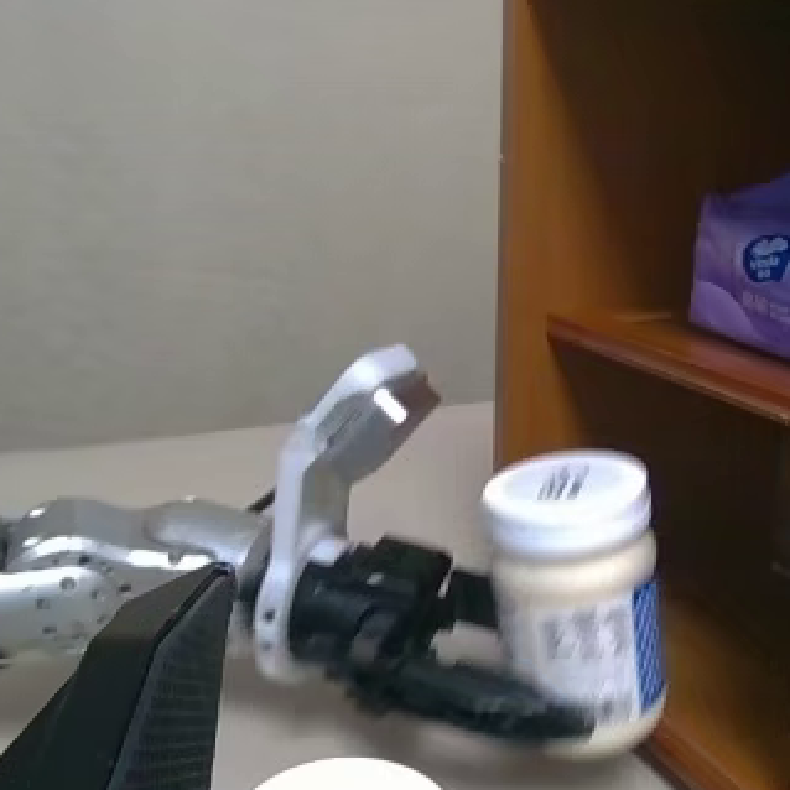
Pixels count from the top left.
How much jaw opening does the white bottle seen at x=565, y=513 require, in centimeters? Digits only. 5.1
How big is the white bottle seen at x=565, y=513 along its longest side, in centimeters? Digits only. 10.1
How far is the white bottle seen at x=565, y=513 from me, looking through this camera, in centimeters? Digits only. 29.7
